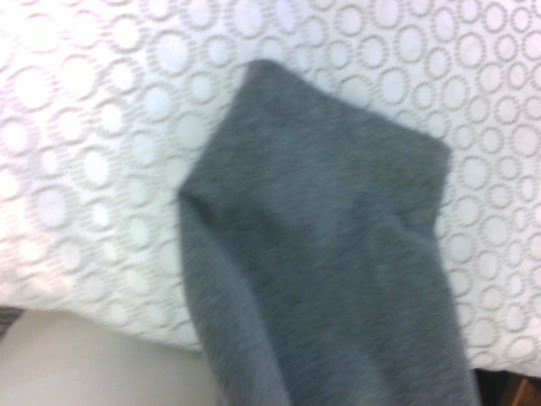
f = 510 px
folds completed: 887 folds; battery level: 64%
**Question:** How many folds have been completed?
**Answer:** 887 folds

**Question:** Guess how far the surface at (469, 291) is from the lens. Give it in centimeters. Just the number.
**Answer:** 24.5

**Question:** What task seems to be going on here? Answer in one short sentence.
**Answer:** A piece of cloth seems to be being handled, perhaps folded or laid out.

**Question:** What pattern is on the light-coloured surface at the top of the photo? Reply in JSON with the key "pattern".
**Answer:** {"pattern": "circles"}

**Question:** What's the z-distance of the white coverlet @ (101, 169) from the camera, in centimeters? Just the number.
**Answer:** 20.7

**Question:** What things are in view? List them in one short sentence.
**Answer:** There is a dark grey cloth item on a white patterned cover, with a plain pale surface at the lower left.

